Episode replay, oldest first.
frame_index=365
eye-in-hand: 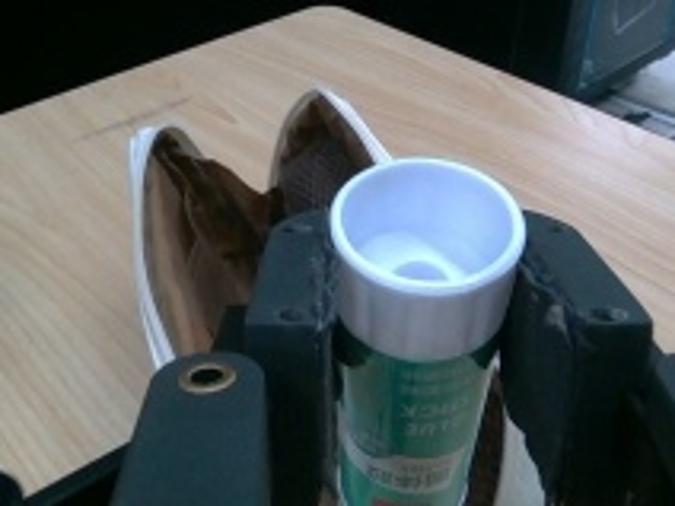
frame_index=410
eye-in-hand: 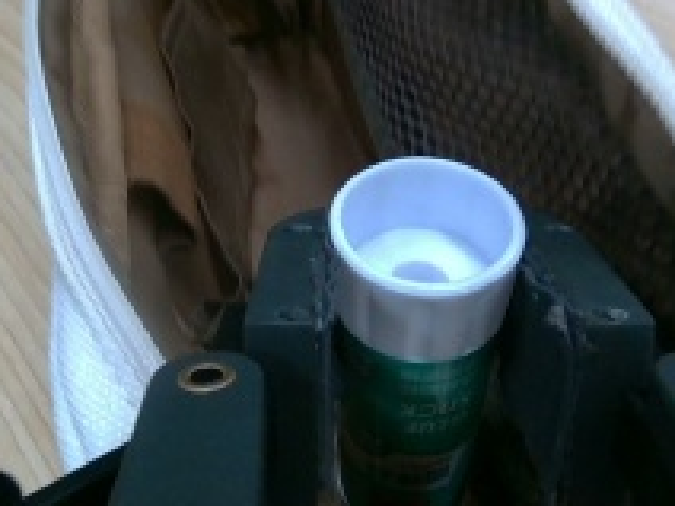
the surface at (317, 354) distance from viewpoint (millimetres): 74
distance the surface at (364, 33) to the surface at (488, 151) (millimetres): 54
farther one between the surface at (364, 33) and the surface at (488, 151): surface at (364, 33)
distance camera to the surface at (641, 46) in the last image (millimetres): 92
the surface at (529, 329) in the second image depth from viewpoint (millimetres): 83
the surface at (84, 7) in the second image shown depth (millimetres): 133
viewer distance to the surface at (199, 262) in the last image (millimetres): 127
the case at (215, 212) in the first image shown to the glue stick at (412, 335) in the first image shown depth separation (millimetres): 247
